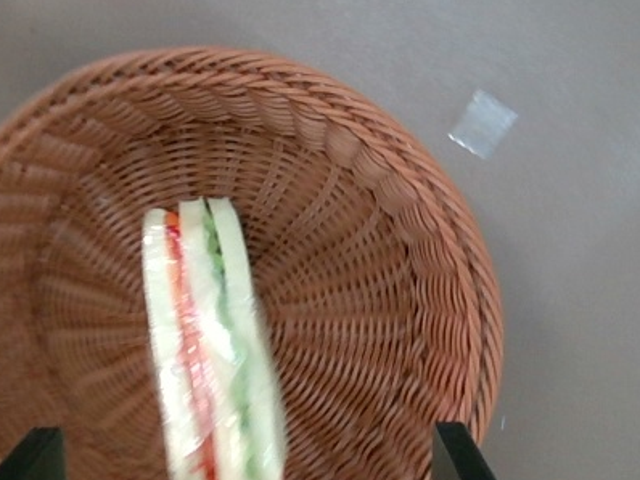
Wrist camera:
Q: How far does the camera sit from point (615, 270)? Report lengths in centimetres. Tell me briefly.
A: Somewhere near 35.3 cm.
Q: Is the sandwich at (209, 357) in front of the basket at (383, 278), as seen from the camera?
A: Yes
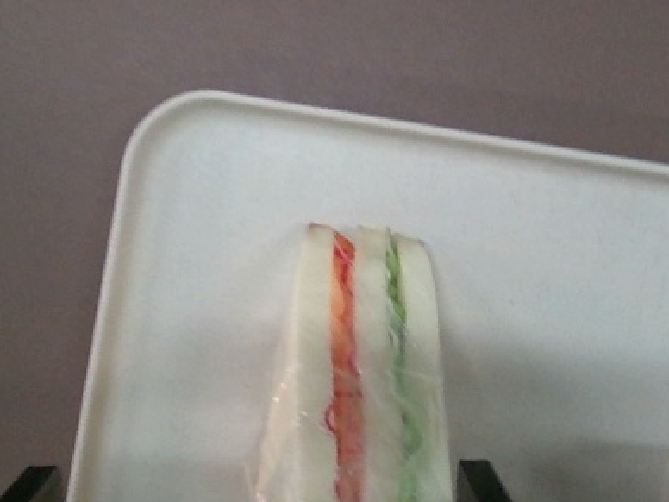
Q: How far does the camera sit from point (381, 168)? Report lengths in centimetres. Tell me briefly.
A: Somewhere near 25.5 cm.
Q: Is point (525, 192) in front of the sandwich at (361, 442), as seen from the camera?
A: No
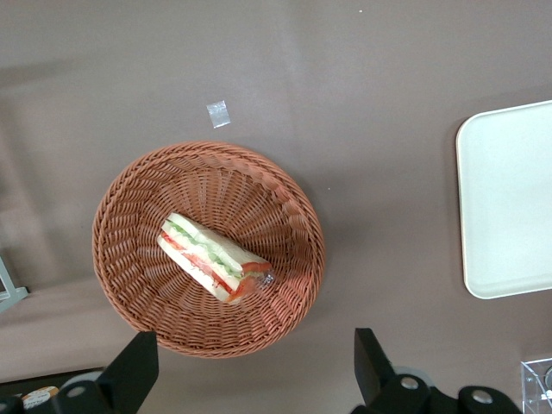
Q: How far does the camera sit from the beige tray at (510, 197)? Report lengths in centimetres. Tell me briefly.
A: Somewhere near 45.4 cm.
